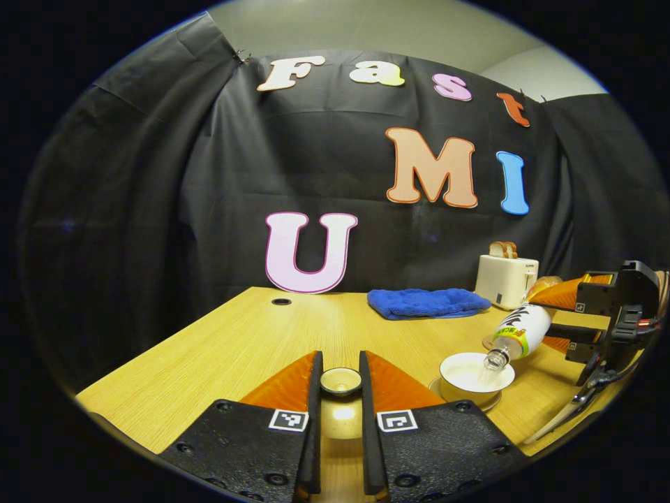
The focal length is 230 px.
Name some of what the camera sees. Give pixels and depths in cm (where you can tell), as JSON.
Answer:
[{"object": "folded blue cloth", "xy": [427, 303], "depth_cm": 53.6}, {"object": "wooden table", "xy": [232, 349], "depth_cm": 29.4}, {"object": "white toaster", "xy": [505, 279], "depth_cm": 53.0}, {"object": "water bottle", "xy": [522, 329]}, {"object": "open white-lined teacup", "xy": [476, 376], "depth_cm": 15.7}, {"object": "small round teacup lid", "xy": [340, 381]}]

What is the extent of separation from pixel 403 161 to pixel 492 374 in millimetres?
754

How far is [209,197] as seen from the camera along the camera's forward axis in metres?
0.718

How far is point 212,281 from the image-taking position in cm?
72.9

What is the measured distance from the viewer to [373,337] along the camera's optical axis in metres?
0.406

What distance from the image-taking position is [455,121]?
68.3 centimetres

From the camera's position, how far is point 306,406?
0.078 m

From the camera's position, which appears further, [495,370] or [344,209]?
[344,209]

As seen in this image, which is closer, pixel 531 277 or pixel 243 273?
pixel 531 277

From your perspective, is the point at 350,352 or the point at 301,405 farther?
the point at 350,352

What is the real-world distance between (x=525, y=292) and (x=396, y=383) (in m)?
0.666

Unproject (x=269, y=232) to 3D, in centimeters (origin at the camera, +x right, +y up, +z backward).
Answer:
(-24.5, 8.2, -81.0)

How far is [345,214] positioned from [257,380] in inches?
26.33

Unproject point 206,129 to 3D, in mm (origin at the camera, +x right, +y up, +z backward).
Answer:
(-543, 581, -686)

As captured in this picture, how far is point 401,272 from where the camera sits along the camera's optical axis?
783 millimetres

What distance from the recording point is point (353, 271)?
79.1 centimetres

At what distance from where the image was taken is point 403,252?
0.774 metres

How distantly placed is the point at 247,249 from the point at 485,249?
0.930m
